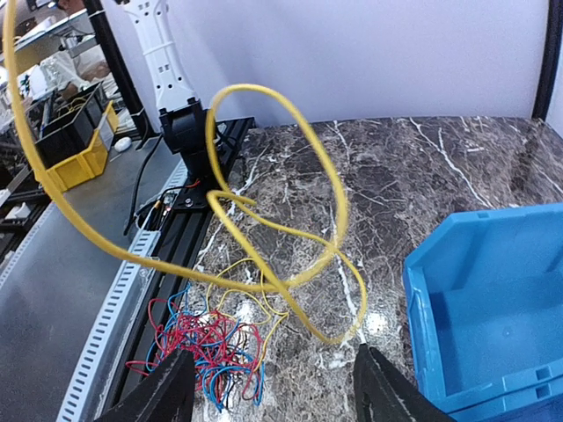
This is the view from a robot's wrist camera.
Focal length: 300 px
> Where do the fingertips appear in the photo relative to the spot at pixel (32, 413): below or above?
above
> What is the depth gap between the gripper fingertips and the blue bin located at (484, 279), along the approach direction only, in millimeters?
148 millimeters
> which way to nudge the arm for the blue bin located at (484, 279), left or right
right
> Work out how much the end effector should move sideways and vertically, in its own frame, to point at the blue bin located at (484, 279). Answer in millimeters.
228 millimeters right, 94 millimeters down
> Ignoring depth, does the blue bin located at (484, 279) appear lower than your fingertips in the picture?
no
